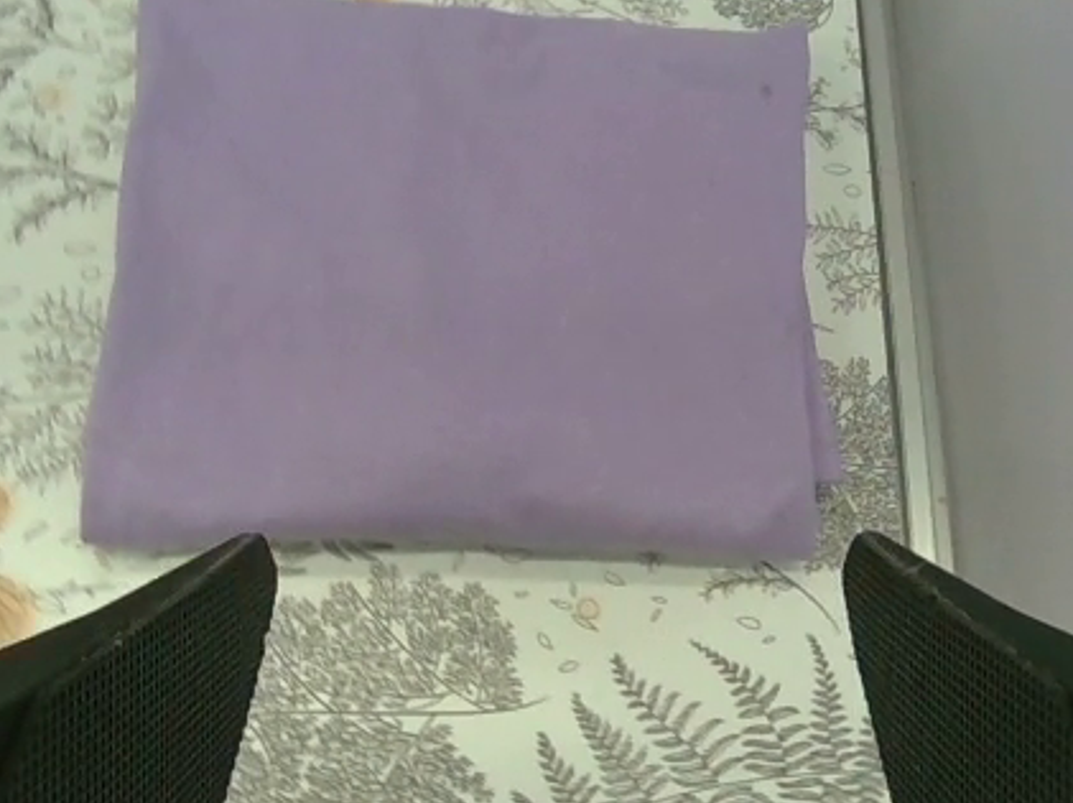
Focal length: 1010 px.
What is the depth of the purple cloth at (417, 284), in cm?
38.1
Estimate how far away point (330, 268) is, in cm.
38.8
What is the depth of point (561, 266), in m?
0.40
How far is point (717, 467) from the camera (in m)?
0.36
